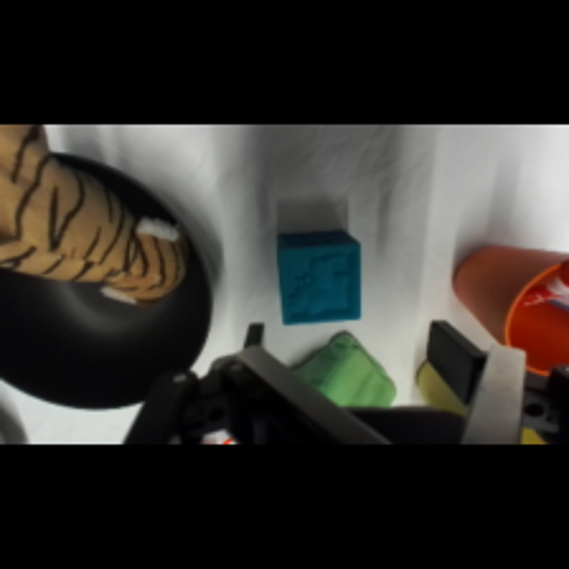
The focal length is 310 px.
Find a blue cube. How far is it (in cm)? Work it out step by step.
Pixel: (318, 273)
Opposite edges: (281, 280), (360, 275)
Apparent size = √((360 − 281)² + (280 − 275)²) = 79 px
Real size ≈ 5.3 cm
Depth = focal length × real size ÷ apparent size = 310 × 5.3 ÷ 79 = 20.8 cm
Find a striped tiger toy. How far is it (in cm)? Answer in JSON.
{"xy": [57, 222], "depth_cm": 15.5}
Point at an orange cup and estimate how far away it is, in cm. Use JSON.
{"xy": [491, 283], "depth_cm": 21.2}
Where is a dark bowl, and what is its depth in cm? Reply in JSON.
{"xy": [67, 344], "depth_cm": 25.0}
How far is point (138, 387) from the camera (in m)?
0.23
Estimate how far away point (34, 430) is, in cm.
30.6
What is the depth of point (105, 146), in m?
0.23
